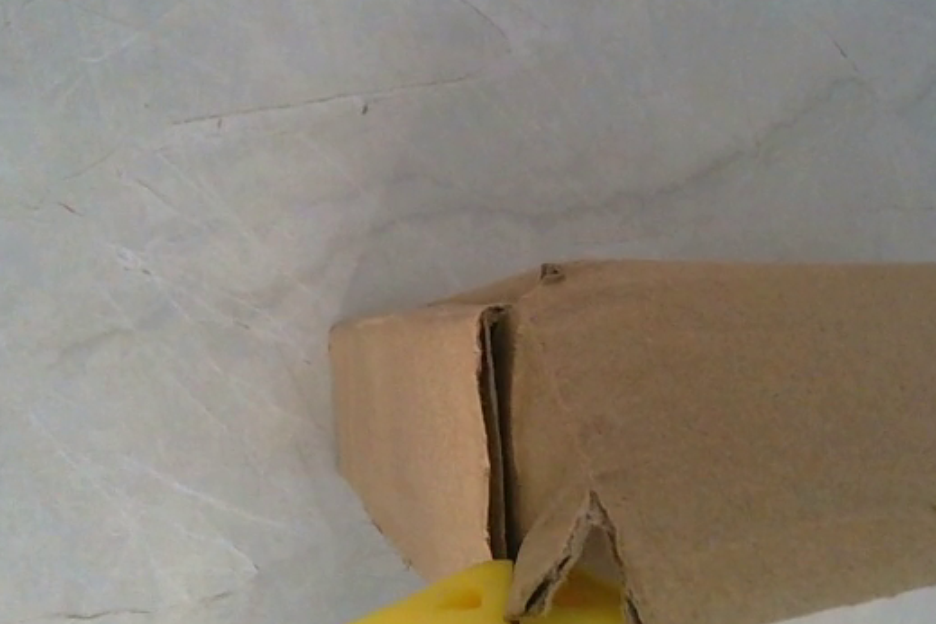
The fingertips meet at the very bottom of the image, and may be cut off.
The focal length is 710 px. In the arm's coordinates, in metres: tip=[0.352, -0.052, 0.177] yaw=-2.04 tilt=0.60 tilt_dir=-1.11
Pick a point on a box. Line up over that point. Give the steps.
Box: pixel (877, 487)
Going straight down, the gripper lands at: (348, 456)
Offset right in the picture ≈ 0.041 m
Offset up in the picture ≈ 0.015 m, ignoring height (the point only appears below the landing spot because of the viewpoint)
Picture right, in the arm's axes = (cos(yaw), sin(yaw)) = (cos(-2.04), sin(-2.04)) = (-0.452, -0.892)
Picture up, in the arm's axes = (-sin(yaw), cos(yaw)) = (0.892, -0.452)
Move = offset right · picture right + offset up · picture up = 0.041 · (-0.452, -0.892) + 0.015 · (0.892, -0.452) = (-0.005, -0.043) m
Target = tip + move = (0.352, -0.052) + (-0.005, -0.043) = (0.347, -0.095) m
Length of the move = √((-0.005)² + (-0.043)²) = 0.043 m
Already lined up (within 0.02 m)? 0.043 ≥ 0.02, so no
